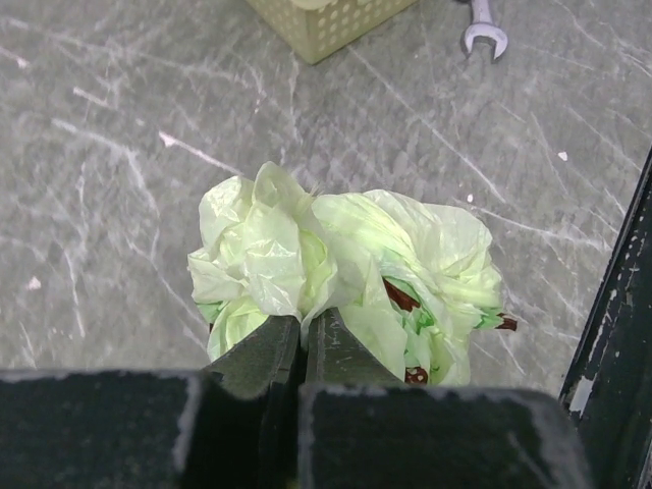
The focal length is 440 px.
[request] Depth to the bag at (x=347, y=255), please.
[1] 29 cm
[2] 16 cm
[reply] [2]
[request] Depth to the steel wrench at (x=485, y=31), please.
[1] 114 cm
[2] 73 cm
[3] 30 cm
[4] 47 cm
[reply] [4]
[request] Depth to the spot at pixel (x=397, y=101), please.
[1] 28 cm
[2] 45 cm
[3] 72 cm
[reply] [2]
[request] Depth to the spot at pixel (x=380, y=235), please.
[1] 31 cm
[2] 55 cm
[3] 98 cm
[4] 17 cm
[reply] [4]
